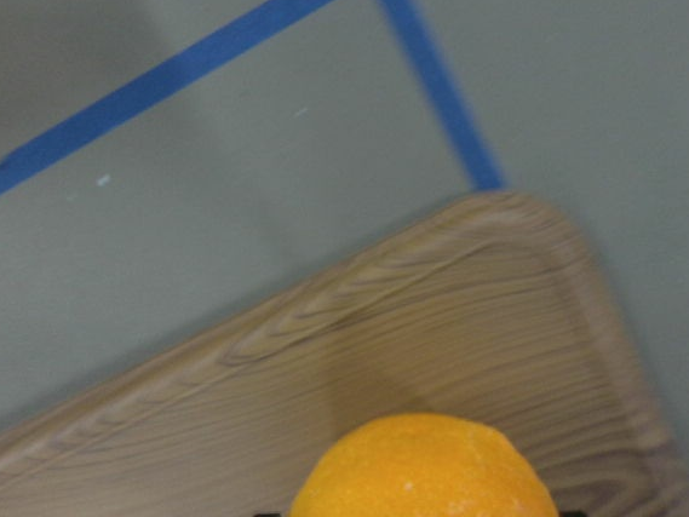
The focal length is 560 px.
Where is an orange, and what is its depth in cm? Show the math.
Pixel: (407, 465)
Opposite edges: (316, 465), (529, 465)
Apparent size = 529 - 316 = 213 px
True size: about 5.7 cm
Depth = focal length * true size / apparent size = 560 * 5.7 / 213 = 15.0 cm
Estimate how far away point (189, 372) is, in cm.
17.6
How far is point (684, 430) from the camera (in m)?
0.19
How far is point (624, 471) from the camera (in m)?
0.18
